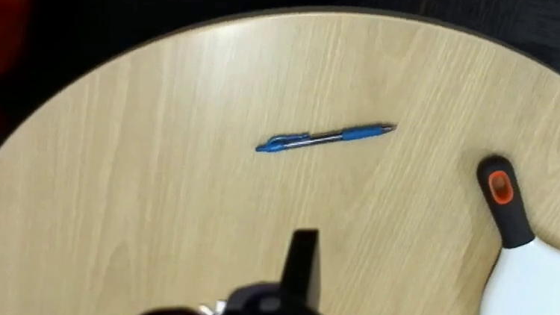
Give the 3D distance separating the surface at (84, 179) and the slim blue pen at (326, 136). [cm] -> 25.1
